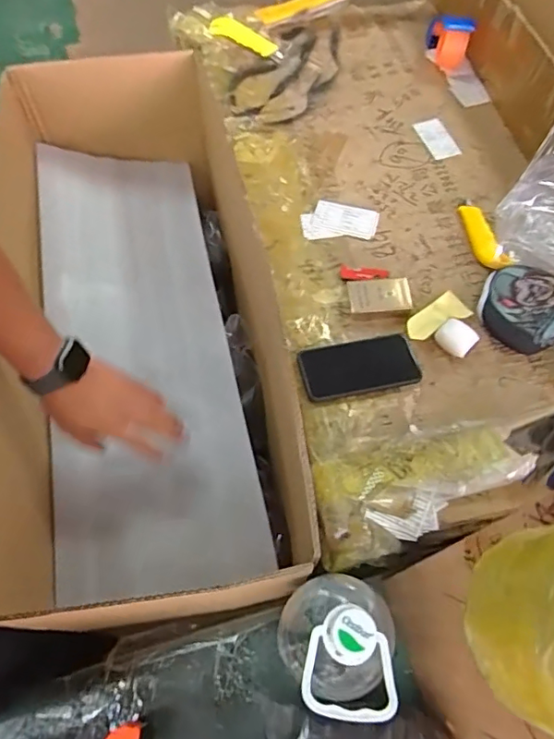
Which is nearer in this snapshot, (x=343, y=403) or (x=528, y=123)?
(x=343, y=403)

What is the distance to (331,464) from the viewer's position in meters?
0.664

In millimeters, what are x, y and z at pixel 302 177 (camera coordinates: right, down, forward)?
(43, -324, 890)

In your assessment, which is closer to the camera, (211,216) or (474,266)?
(474,266)

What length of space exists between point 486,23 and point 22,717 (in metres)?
1.275

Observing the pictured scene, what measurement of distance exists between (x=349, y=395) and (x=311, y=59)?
27.81 inches

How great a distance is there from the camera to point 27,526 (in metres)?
0.585

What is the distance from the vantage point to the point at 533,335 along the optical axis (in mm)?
719

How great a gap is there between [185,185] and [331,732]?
870mm

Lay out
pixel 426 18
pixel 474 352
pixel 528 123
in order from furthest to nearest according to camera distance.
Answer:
pixel 426 18
pixel 528 123
pixel 474 352

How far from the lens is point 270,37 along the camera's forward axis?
1047 millimetres

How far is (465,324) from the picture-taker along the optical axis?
0.738 meters

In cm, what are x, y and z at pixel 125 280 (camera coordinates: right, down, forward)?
(-24.7, -14.5, 85.5)

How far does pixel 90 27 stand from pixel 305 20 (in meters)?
0.626

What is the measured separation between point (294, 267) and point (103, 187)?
37.9 centimetres

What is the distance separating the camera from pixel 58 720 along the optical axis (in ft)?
1.984

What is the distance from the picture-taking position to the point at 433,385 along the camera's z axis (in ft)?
2.367

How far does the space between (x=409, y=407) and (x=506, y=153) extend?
53.0 centimetres

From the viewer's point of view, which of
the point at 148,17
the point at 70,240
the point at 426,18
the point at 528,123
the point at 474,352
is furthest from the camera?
the point at 148,17

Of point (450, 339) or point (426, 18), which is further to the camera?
point (426, 18)

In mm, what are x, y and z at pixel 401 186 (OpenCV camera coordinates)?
(208, -306, 880)

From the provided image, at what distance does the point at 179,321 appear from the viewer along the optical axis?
845mm

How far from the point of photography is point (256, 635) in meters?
0.640
